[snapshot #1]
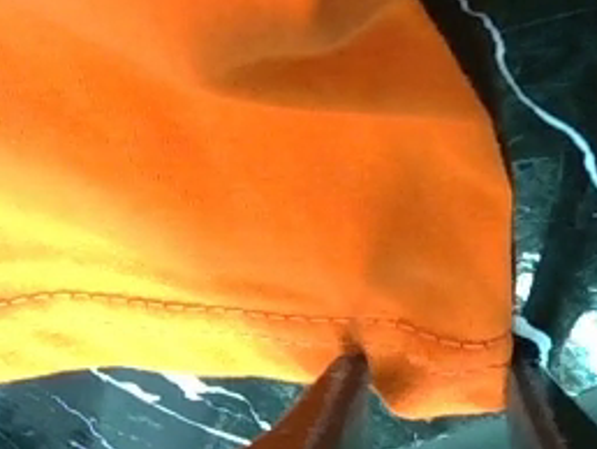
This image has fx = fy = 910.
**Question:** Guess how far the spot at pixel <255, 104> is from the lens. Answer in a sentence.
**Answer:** Seen from the camera, the spot at pixel <255, 104> lies at a depth of 11.4 centimetres.

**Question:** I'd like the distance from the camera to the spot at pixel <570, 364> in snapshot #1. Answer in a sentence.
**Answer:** The spot at pixel <570, 364> in snapshot #1 appears at a camera distance of 14.0 centimetres.

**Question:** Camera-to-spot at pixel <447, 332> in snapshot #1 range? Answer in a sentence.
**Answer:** The distance from the camera to the spot at pixel <447, 332> in snapshot #1 comes out to 13.7 centimetres.

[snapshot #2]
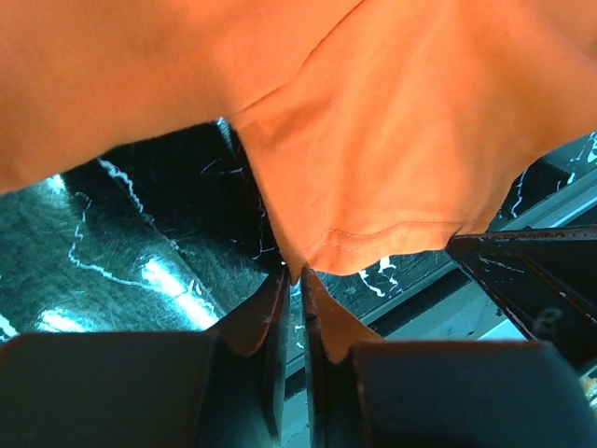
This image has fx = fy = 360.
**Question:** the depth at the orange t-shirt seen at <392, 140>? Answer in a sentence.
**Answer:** The photo places the orange t-shirt seen at <392, 140> at a depth of 13.3 centimetres.

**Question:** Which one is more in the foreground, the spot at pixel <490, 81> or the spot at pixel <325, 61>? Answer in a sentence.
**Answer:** Measured from the camera, the closer of the spot at pixel <490, 81> and the spot at pixel <325, 61> is the spot at pixel <325, 61>.

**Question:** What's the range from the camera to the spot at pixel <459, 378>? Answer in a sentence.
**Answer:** Along the camera's viewing axis, the spot at pixel <459, 378> is 3.2 centimetres out.

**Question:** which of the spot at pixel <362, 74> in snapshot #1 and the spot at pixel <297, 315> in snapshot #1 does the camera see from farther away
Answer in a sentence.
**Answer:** Of the pair the spot at pixel <362, 74> in snapshot #1 and the spot at pixel <297, 315> in snapshot #1, the one farther out is the spot at pixel <297, 315> in snapshot #1.

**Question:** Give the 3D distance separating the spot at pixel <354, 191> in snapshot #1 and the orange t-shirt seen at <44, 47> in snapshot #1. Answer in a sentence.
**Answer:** From the spot at pixel <354, 191> in snapshot #1 to the orange t-shirt seen at <44, 47> in snapshot #1 it is 4.2 centimetres.

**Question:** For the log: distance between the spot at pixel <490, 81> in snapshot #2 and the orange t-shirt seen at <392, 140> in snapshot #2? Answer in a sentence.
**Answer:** The direct distance between the spot at pixel <490, 81> in snapshot #2 and the orange t-shirt seen at <392, 140> in snapshot #2 works out to 4.4 centimetres.

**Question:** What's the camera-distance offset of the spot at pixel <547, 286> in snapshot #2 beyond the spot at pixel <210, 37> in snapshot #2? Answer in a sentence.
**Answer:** How much farther the spot at pixel <547, 286> in snapshot #2 is than the spot at pixel <210, 37> in snapshot #2 from the camera: 7.8 centimetres.

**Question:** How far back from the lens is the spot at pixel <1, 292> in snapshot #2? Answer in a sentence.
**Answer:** Relative to the camera, the spot at pixel <1, 292> in snapshot #2 sits at a depth of 10.2 centimetres.

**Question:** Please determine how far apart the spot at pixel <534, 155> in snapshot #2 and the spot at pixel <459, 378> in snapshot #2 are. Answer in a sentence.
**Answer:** The 3D distance between the spot at pixel <534, 155> in snapshot #2 and the spot at pixel <459, 378> in snapshot #2 comes to 17.1 centimetres.

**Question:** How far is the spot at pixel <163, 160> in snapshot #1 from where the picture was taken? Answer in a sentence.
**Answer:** The spot at pixel <163, 160> in snapshot #1 lies at roughly 12.7 centimetres from the camera.

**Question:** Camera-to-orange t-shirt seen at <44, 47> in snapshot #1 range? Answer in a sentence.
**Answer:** Seen from the camera, the orange t-shirt seen at <44, 47> in snapshot #1 lies at a depth of 12.0 centimetres.

